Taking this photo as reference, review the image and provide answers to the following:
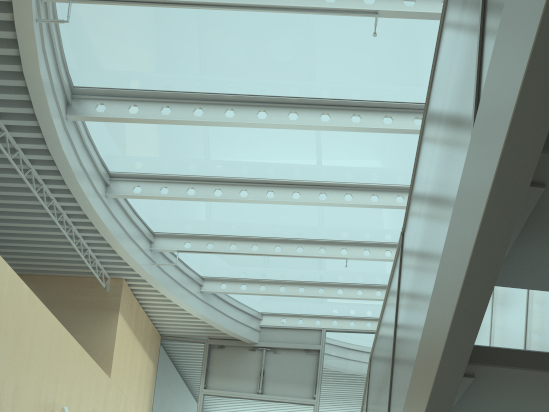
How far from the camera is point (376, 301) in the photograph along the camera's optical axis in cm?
1410

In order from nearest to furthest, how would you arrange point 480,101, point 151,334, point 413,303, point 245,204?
point 480,101
point 413,303
point 245,204
point 151,334

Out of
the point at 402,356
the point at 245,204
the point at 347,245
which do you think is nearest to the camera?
the point at 402,356

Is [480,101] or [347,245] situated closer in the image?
[480,101]

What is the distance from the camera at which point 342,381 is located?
47.6 ft

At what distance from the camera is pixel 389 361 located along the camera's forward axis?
2971 millimetres

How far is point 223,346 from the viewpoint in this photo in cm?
1491

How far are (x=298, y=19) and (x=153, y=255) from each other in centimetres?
517

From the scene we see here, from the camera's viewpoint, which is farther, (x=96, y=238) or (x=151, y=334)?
(x=151, y=334)

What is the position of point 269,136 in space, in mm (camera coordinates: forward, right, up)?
(9429, -38, 668)

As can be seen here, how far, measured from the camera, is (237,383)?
14.6m

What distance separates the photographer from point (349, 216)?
1110 centimetres

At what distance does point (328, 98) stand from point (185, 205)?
120 inches

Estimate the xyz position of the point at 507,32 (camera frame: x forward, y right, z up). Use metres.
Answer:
(1.20, 0.31, 0.22)

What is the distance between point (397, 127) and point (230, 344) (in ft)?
23.4

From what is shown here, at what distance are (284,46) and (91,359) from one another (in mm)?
4782

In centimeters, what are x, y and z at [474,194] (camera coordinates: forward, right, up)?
(131, 30, 2)

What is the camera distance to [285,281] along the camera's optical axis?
529 inches

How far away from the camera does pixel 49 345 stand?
30.1 ft

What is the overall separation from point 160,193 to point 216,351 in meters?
5.17

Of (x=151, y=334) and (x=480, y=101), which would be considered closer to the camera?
(x=480, y=101)

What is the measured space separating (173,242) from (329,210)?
7.57 ft

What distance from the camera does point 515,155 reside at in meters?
1.12
